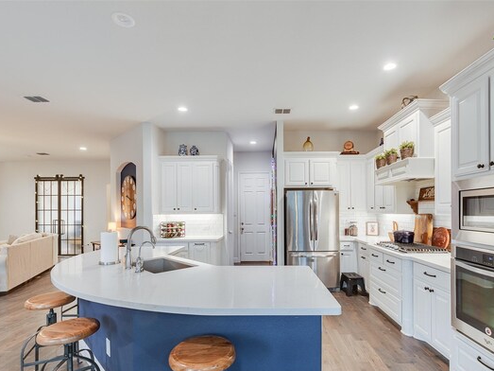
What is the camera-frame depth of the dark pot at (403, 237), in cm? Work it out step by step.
Edges: (393, 236), (414, 237)
Real size across the view ≈ 28.0 cm
Apparent size = √((414 - 393)² + (237 - 236)²) = 21 px
Focal length ≈ 280 px
Depth = focal length × real size / apparent size = 280 × 28.0 / 21 = 373.3 cm
